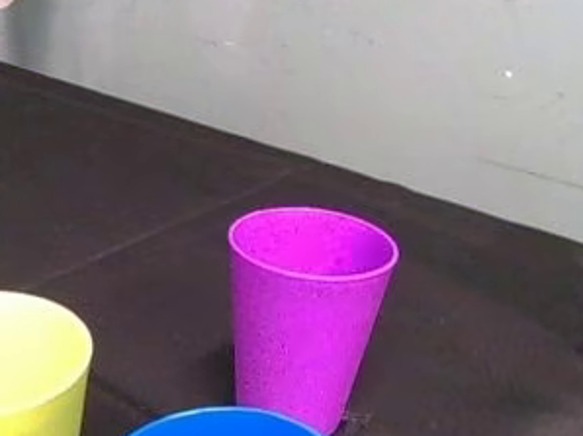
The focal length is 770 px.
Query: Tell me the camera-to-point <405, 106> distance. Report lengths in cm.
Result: around 87.4 centimetres
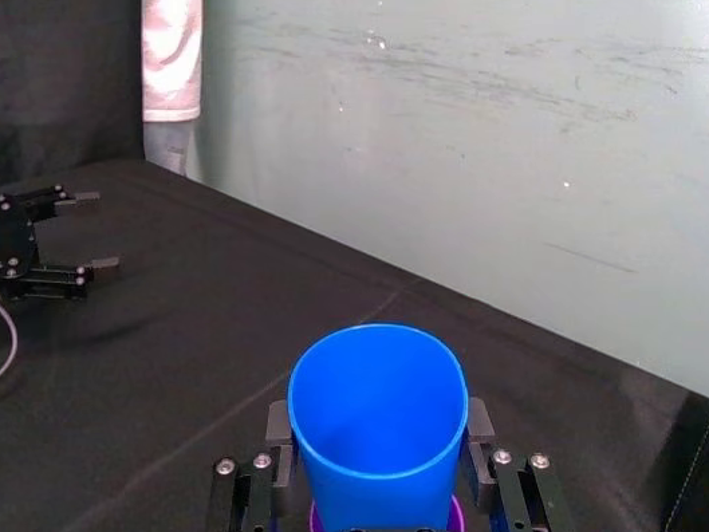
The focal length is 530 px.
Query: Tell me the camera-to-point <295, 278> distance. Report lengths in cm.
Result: around 53.8 centimetres
